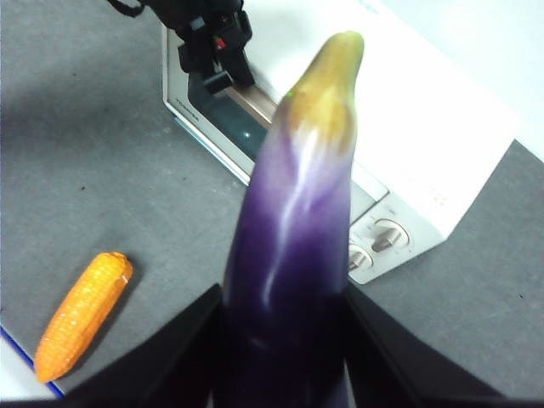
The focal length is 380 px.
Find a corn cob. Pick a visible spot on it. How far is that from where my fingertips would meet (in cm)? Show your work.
Where the fingertips would meet: at (281, 294), depth ~ 12.3 cm
Corn cob: at (85, 314), depth ~ 38.6 cm
Forward = object depth - fingertip depth = 38.6 - 12.3 = 26.3 cm
Right of the fingertips ~ -19.4 cm
Down from the fingertips ~ 8.3 cm
Total distance = sqrt(forward**2 + right**2 + down**2) = sqrt(26.3**2 + (-19.4)**2 + 8.3**2) = 33.7 cm
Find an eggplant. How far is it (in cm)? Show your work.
Location: (293, 221)
Opposite edges: (239, 216), (349, 225)
Apparent size = sqrt((349 - 239)**2 + (225 - 216)**2) = 110 px
True size ~ 2.8 cm
Depth = focal length * true size / apparent size = 380 * 2.8 / 110 = 9.7 cm
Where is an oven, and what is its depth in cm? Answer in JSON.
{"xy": [442, 137], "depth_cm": 38.7}
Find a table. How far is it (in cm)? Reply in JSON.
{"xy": [85, 152], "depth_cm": 49.9}
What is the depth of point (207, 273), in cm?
47.2
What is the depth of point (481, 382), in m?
0.070
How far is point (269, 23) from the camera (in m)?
0.401
